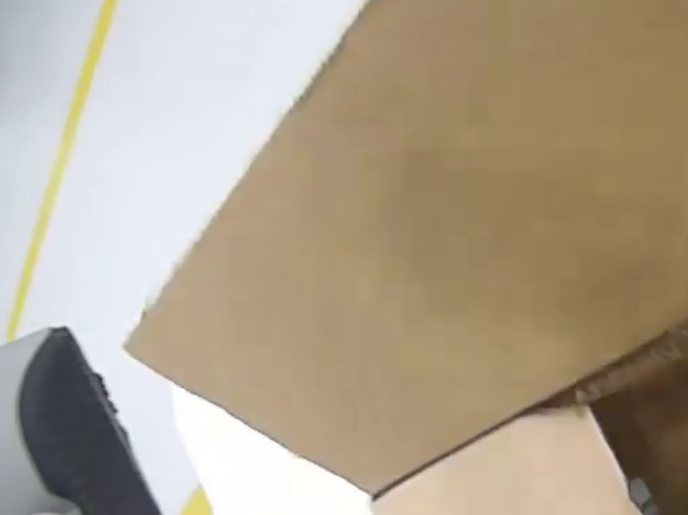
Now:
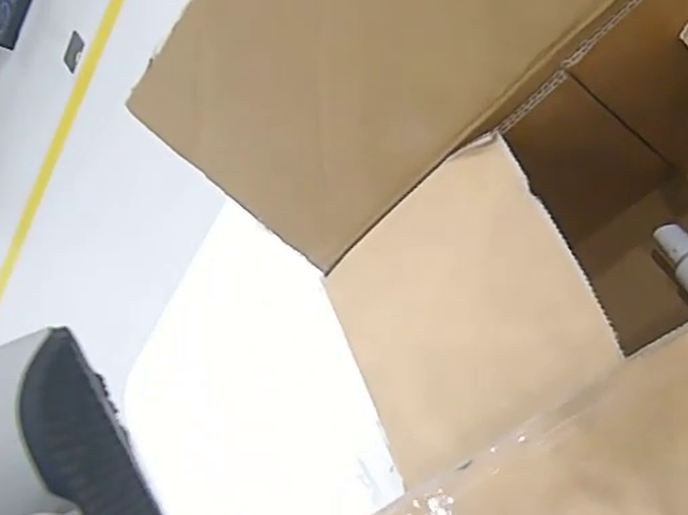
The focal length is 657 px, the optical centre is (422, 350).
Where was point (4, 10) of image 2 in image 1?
out of view
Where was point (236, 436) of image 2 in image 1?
[284, 473]
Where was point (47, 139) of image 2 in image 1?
[88, 31]
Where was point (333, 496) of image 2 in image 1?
out of view
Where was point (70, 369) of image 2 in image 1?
on the gripper
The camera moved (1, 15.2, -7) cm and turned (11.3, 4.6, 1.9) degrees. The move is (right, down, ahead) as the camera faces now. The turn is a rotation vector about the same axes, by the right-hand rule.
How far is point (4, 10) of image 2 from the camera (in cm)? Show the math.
In image 1: out of view, so can't triangulate
Depth by eye ≈ 241.2 cm
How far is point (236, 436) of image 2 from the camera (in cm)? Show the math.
In image 1: (284, 473)
Lens distortion: small
Corrected for the turn = (284, 473) rotated by (-11.3, -4.6, -1.9) degrees = (224, 624)
Parallax in y = 624 - 436 = 188 px
Pixels from centre = 624 - 350 = 274 px
Depth = (focal length * move down - pixels from centre * move ahead) / parallax = (657 * 15.2 - 274 * (-7)) / 188 = (9986.4 - (-1918)) / 188 = 11904.4 / 188 = 63.3 cm
